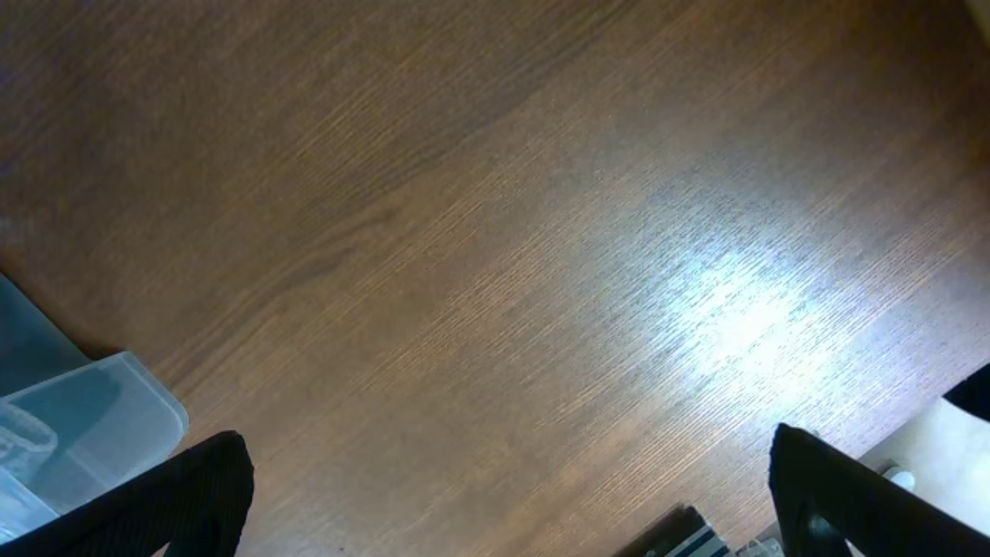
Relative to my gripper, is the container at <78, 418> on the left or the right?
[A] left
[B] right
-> A
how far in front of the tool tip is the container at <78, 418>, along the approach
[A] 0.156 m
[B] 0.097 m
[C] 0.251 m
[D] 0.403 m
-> A
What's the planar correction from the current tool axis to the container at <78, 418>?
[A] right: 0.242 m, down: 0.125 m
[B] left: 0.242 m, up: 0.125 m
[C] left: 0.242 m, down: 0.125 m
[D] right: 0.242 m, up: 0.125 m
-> C
